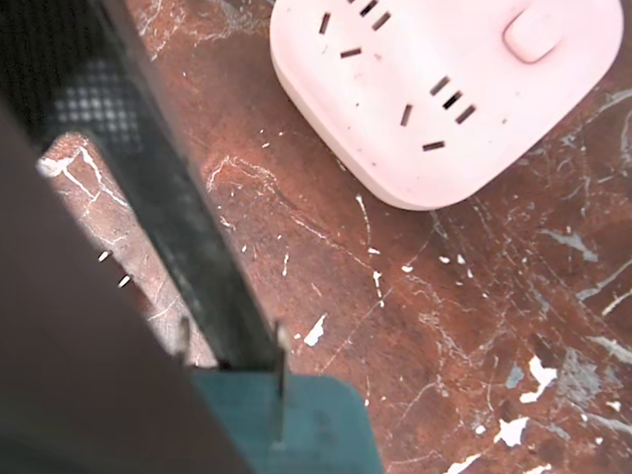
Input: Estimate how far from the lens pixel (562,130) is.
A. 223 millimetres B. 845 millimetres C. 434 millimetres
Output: A
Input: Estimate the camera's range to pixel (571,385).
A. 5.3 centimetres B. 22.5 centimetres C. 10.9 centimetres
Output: B
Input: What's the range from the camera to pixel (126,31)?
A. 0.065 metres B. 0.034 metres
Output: A
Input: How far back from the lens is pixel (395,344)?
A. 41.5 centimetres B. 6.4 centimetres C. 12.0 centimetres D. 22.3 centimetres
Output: D
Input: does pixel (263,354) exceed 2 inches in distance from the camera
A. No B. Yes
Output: B
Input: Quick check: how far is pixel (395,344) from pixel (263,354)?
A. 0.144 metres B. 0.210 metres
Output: A
